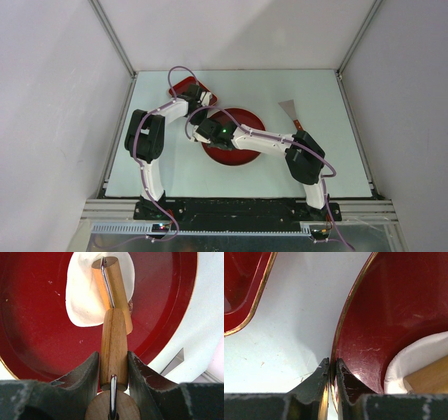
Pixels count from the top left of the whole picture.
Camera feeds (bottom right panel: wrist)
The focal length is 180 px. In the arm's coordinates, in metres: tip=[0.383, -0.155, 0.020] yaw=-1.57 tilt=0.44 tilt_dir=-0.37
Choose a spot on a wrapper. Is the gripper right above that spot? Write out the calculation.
Wrapper: at (426, 354)
Spot straight below the gripper: (331, 360)
Gap right in the picture ≈ 0.084 m
Gap up in the picture ≈ 0.001 m
Picture right, in the arm's axes = (cos(yaw), sin(yaw)) = (cos(-1.57), sin(-1.57)) = (0.001, -1.000)
Picture up, in the arm's axes = (-sin(yaw), cos(yaw)) = (1.000, 0.001)
Move = gap right · picture right + gap up · picture up = 0.084 · (0.001, -1.000) + 0.001 · (1.000, 0.001) = (0.001, -0.084) m
Target = tip + move = (0.383, -0.155) + (0.001, -0.084) = (0.384, -0.239) m
Distance to move = √(0.001² + (-0.084)²) = 0.084 m
Lined up (within 0.02 m)? 0.084 ≥ 0.02, so no
